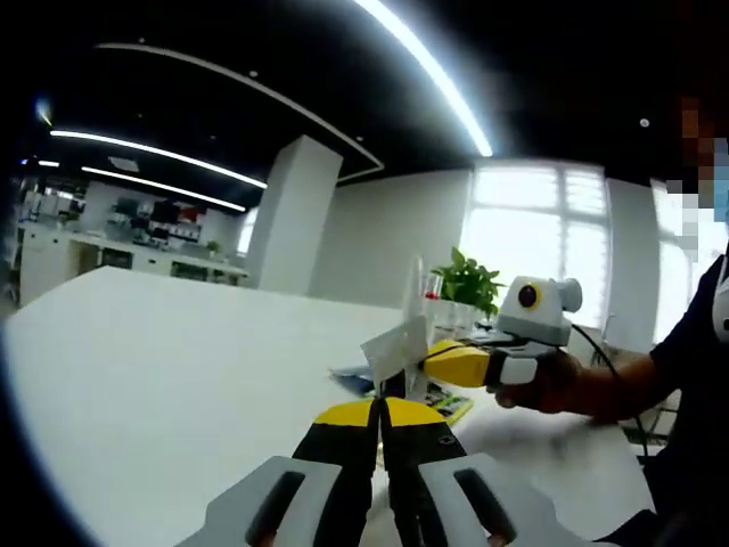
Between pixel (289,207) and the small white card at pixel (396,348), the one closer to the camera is the small white card at pixel (396,348).
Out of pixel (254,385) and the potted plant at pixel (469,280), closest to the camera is pixel (254,385).
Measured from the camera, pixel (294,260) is 2.71 m away.
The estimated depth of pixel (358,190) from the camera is 3.75 m.
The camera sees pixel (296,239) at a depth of 2.69 m.
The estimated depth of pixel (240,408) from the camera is 0.16 m.
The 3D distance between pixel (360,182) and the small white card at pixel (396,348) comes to 4.05 m.
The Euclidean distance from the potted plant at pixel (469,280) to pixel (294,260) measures 2.20 m.
